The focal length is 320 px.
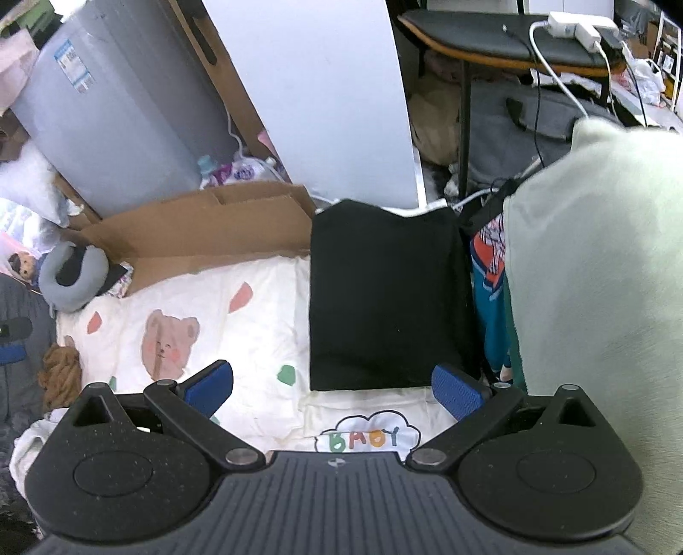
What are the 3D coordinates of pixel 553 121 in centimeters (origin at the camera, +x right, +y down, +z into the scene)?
(40.4, -32.4, 44.2)

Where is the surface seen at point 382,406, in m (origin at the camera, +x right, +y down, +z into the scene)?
(0.070, 0.196, 0.517)

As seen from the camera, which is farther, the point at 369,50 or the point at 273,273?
the point at 273,273

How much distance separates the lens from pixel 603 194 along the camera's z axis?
155 mm

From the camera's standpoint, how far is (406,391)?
0.515 m

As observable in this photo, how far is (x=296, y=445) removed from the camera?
1.720 ft

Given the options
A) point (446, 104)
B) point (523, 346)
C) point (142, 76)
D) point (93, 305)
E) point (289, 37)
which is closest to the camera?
point (523, 346)

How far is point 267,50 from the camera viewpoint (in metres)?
0.348

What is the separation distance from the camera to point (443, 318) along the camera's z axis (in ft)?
1.541

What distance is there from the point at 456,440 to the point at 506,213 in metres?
0.325

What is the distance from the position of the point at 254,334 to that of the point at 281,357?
0.092 m

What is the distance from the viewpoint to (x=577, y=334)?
182 millimetres

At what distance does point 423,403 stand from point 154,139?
2.594ft

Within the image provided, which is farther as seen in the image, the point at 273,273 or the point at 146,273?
the point at 146,273

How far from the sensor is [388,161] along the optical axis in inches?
20.24

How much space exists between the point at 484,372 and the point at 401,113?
16.83 inches

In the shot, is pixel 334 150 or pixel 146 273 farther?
pixel 146 273

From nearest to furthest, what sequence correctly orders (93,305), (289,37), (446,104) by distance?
(289,37) → (446,104) → (93,305)

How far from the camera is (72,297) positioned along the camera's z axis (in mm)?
754

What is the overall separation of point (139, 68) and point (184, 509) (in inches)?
32.45

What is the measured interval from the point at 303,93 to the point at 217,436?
18.94 inches

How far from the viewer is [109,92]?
0.449 meters

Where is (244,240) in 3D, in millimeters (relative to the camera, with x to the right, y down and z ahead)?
(-239, -125, 758)
